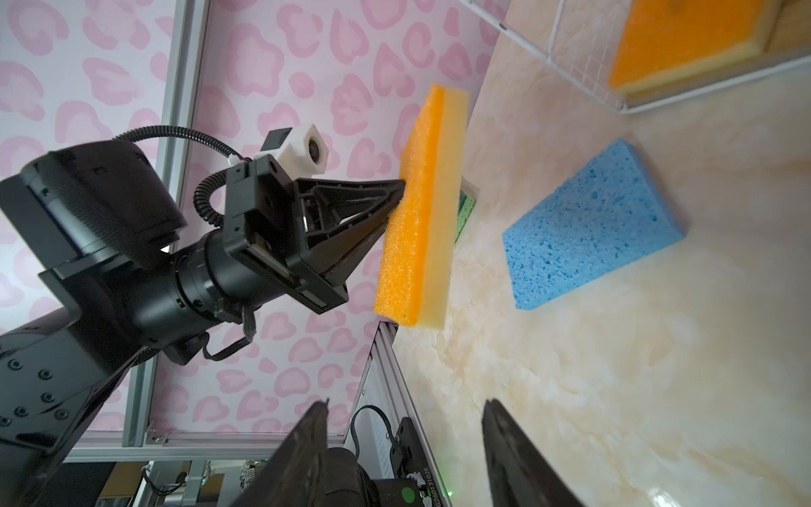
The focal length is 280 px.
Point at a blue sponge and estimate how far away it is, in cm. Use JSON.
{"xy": [604, 220], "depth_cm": 19.5}
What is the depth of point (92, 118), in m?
0.389
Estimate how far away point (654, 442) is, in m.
0.157
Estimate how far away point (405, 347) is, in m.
0.471
